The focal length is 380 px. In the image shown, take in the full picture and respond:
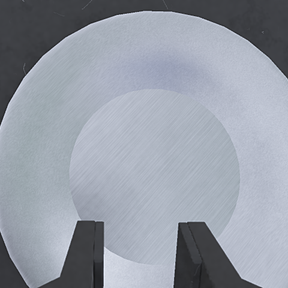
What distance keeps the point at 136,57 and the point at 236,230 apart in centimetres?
11.6

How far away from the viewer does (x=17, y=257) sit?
0.587 ft

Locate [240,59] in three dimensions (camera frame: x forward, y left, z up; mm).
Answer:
(224, -55, 49)

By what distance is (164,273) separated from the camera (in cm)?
21.3

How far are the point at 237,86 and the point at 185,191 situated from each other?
0.226 ft

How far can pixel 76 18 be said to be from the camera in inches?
8.81

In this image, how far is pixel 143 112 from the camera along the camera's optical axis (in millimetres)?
223

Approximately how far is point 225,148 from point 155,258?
7.7 cm

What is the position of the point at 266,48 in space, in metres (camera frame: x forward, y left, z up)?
(0.251, -0.078, 0.061)

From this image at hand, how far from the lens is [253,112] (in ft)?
0.755

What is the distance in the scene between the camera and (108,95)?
0.218 meters

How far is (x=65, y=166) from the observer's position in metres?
0.208

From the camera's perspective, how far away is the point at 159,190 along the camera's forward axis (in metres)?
0.220

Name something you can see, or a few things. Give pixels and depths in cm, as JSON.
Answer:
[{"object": "plate", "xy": [157, 153], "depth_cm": 22.2}]

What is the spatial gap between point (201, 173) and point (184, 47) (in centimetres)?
7.4
